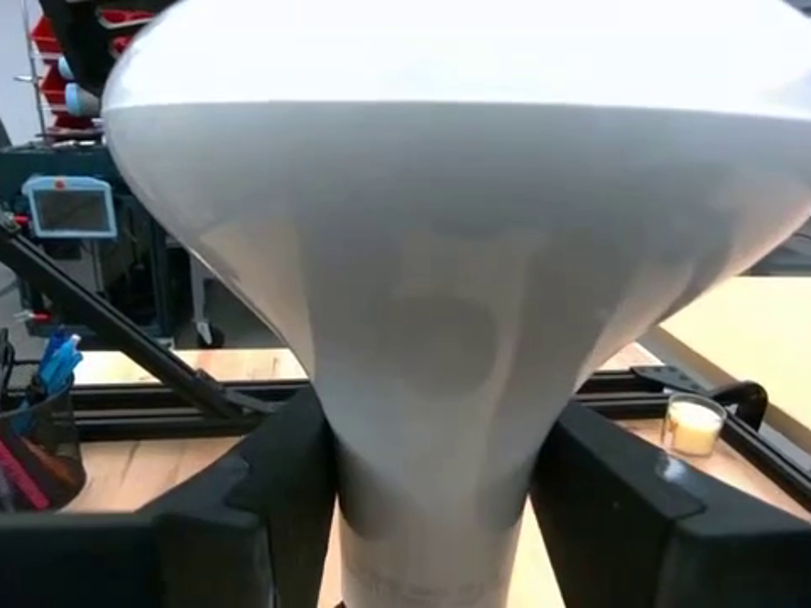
In this image, is the lightbulb at (x=462, y=203) less than 3 centimetres from the tips of the fingers? Write 1 for yes and 0 for no.
0
